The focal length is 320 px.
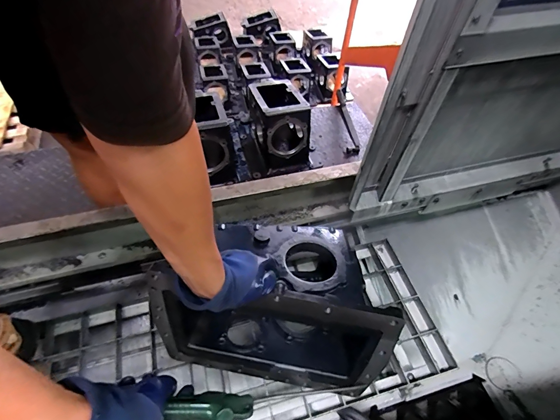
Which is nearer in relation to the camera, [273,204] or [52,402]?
[52,402]

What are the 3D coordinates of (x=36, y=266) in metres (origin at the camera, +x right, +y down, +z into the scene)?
(-0.555, 0.130, 0.727)

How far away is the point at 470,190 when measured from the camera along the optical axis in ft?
2.816

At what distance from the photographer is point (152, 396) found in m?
0.329

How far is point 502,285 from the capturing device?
1009 millimetres

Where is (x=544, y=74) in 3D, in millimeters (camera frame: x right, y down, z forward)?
(500, -256, 605)

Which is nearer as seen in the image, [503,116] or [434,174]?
[503,116]

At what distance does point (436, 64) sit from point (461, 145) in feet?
1.000

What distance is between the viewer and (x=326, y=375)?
58.4cm

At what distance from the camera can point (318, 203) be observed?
0.872 metres

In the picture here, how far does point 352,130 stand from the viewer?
133.8 centimetres

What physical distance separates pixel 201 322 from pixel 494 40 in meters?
0.701

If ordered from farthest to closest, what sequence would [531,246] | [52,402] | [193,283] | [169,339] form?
1. [531,246]
2. [169,339]
3. [193,283]
4. [52,402]

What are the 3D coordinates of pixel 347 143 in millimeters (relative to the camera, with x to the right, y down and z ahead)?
(273, -268, 1286)

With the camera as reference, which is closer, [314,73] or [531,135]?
[531,135]

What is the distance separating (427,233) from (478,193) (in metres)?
0.217

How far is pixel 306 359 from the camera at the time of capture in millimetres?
600

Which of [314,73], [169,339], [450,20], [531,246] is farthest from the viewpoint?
[314,73]

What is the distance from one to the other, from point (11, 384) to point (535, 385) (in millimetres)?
1163

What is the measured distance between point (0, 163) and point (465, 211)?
1.622 m

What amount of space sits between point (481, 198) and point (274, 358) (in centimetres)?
70.8

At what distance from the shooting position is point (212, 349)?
599 mm

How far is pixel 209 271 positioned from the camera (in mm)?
372
